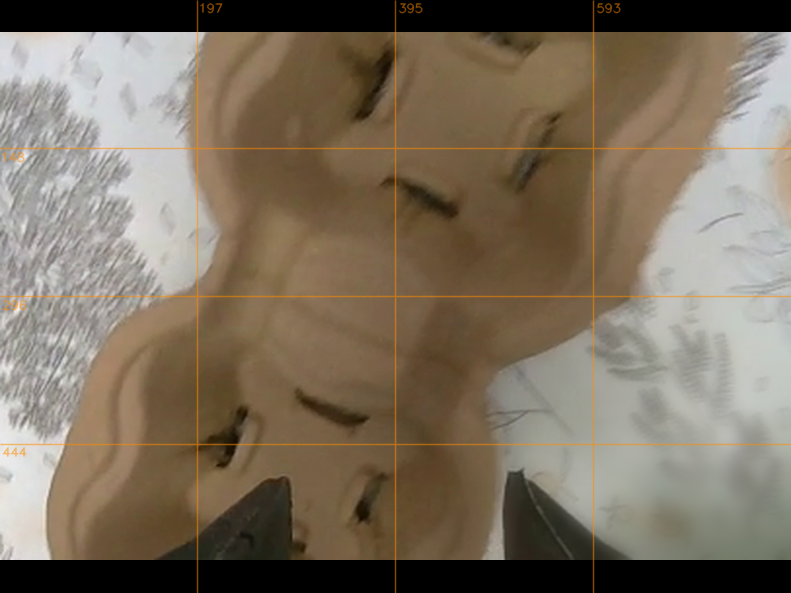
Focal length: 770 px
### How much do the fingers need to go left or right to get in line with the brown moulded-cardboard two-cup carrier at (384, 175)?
Left: 0.004 m

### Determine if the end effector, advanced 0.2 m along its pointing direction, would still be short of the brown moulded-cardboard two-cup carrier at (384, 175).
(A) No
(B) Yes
(A) No

